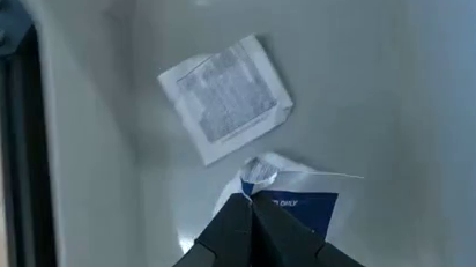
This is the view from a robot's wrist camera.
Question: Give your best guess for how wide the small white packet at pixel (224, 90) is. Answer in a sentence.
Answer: The real width of the small white packet at pixel (224, 90) is roughly 5.0 centimetres.

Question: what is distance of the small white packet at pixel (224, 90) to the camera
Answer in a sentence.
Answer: From the lens, the small white packet at pixel (224, 90) is about 17.6 centimetres away.

